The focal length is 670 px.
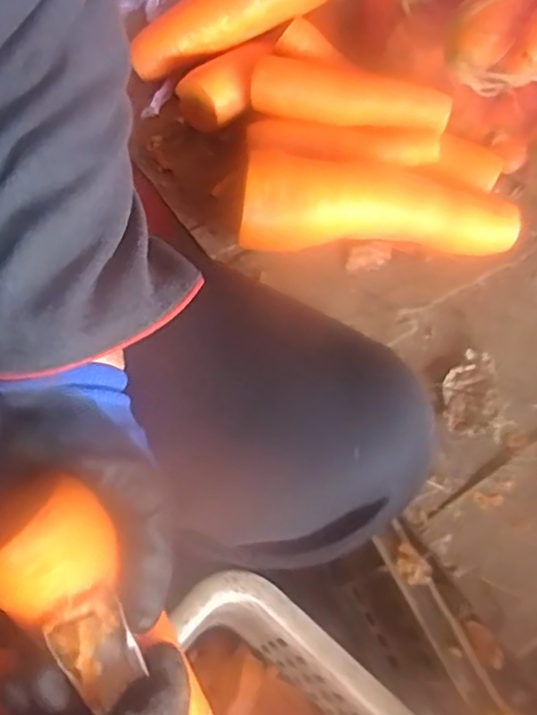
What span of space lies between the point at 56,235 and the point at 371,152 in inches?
12.02

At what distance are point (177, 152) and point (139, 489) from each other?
35.0 cm

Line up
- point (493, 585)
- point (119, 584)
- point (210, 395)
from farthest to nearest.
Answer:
point (493, 585) → point (210, 395) → point (119, 584)

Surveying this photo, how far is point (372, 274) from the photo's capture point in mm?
550

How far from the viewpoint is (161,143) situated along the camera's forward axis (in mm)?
586

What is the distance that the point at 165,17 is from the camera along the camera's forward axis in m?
0.562

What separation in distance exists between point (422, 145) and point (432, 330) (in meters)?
0.147

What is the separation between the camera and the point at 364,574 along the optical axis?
23.08 inches

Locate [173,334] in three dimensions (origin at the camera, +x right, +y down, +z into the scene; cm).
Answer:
(-6.1, -1.5, 41.8)

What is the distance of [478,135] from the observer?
22.76 inches

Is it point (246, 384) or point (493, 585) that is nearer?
point (246, 384)

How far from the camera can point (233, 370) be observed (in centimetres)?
41.5

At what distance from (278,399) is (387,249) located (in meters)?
0.205

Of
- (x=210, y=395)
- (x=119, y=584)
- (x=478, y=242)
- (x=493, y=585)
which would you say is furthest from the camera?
(x=478, y=242)

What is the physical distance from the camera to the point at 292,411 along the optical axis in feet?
1.334

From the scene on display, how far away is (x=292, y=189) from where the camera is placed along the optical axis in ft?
1.634

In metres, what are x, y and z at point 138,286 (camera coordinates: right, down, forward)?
(-0.068, -0.037, 0.337)

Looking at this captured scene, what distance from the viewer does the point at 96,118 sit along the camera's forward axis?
0.314 metres

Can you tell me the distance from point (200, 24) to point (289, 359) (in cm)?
32.9

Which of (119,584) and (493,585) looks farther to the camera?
(493,585)

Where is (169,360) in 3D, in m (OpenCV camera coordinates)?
(-0.064, 0.002, 0.416)

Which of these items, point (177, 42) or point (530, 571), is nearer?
point (530, 571)

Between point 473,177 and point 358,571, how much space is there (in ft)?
1.121
